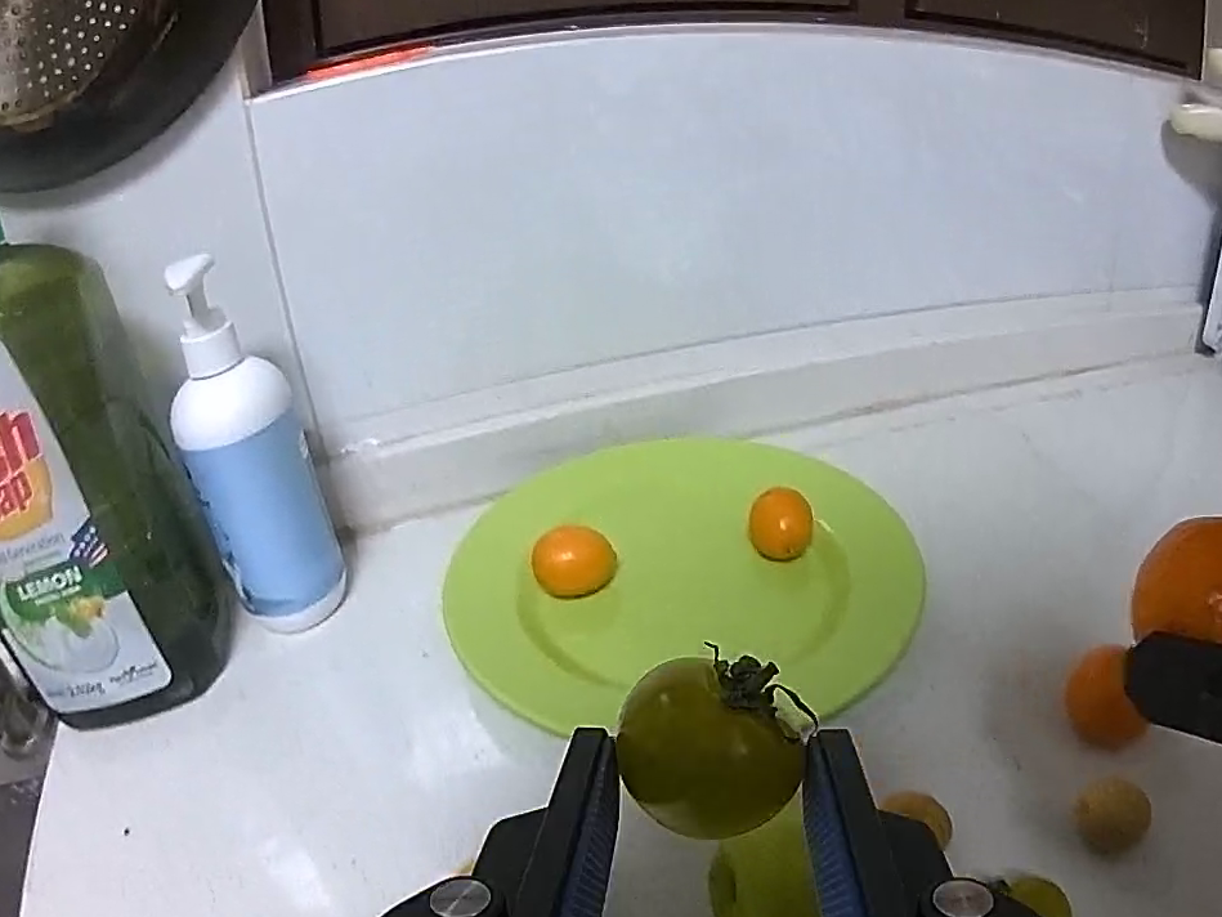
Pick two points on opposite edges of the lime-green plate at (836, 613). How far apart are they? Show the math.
Physical size ≈ 22.2 cm
Opposite edges: (443, 596), (922, 568)
Size in the image = sqrt((922 - 443)^2 + (596 - 568)^2) = 480 px
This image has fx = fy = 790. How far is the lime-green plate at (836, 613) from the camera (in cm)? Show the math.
Distance = focal length * physical size / size in the image = 790 * 22.2 / 480 = 36.5 cm
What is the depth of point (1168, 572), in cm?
14.5
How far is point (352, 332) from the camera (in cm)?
38.1
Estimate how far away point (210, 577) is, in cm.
34.1
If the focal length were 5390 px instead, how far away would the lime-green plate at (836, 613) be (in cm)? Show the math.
Distance = focal length * physical size / size in the image = 5390 * 22.2 / 480 = 249.3 cm
